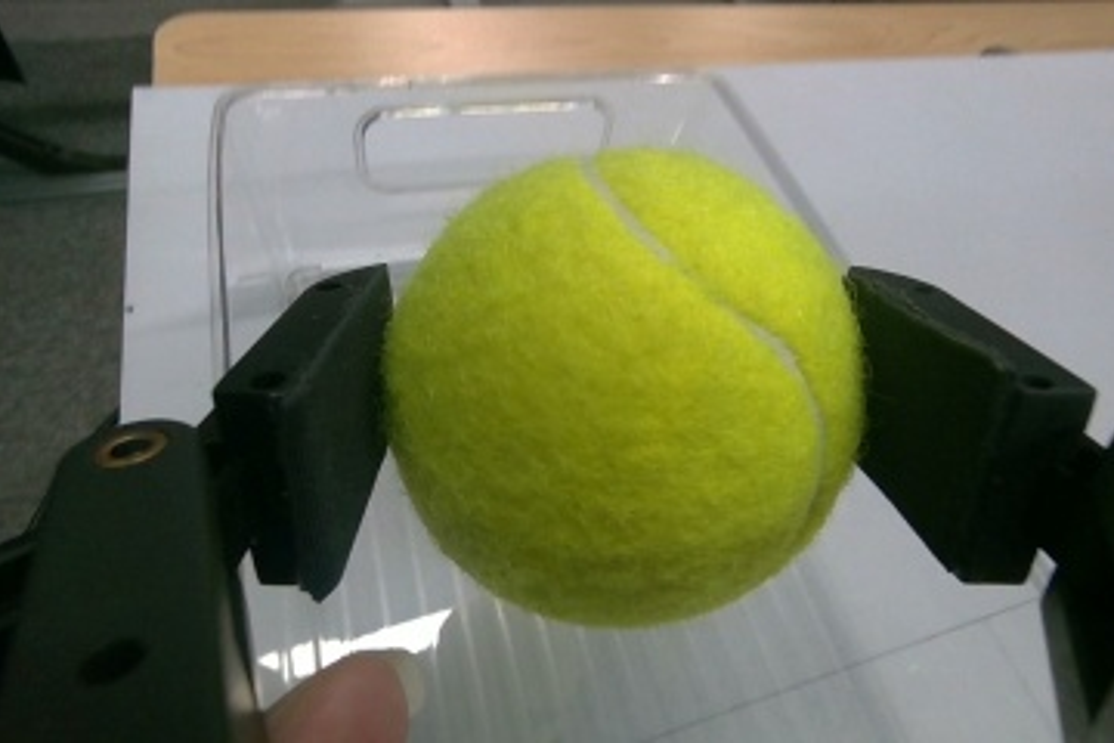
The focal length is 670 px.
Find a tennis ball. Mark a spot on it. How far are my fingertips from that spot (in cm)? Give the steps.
Where the fingertips would meet: pixel (601, 342), depth ~ 10.8 cm
Tennis ball: pixel (620, 385), depth ~ 6.4 cm
Ahead = object depth - fingertip depth = 6.4 - 10.8 = -4.4 cm
Right of the fingertips ~ 0.0 cm
Down from the fingertips ~ 0.6 cm
Straight-line distance = sqrt(ahead**2 + right**2 + down**2) = sqrt((-4.4)**2 + 0.0**2 + 0.6**2) = 4.4 cm
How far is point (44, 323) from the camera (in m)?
0.966
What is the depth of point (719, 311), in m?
0.066
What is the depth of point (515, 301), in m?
0.067
